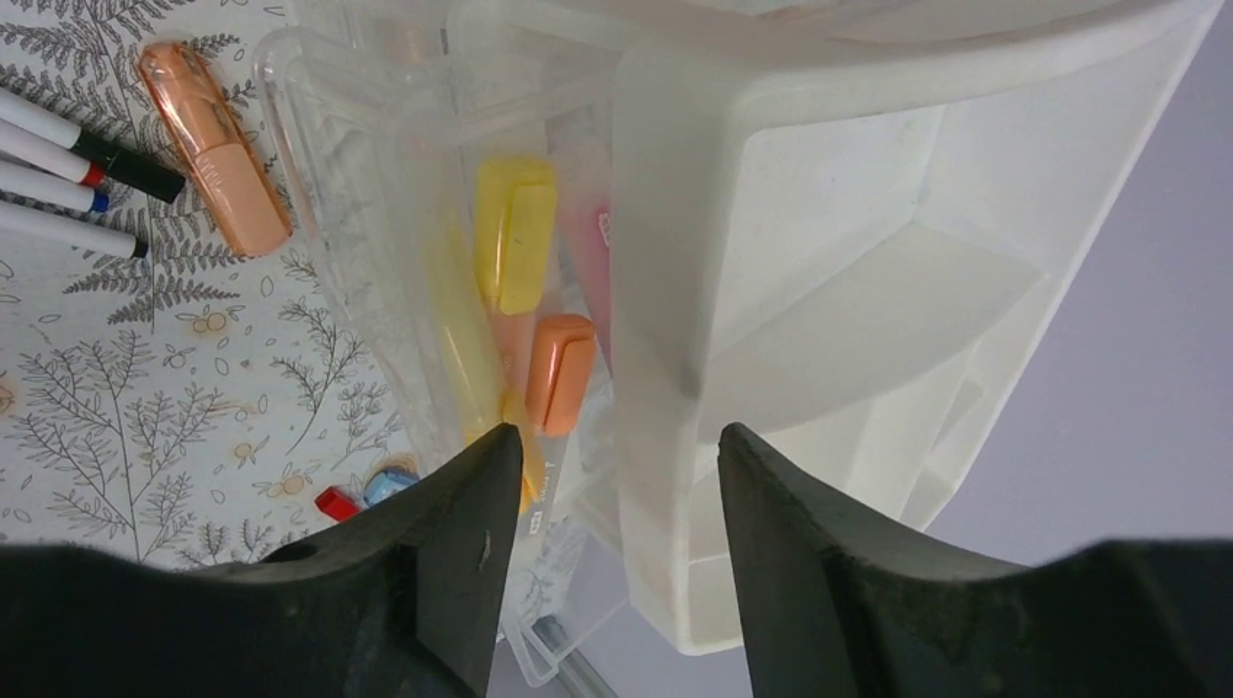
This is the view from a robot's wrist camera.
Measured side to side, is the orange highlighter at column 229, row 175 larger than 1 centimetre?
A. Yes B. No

A. Yes

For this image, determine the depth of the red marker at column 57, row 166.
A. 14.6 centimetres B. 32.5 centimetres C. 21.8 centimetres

C. 21.8 centimetres

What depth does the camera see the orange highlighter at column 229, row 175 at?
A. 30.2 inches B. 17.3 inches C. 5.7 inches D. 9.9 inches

D. 9.9 inches

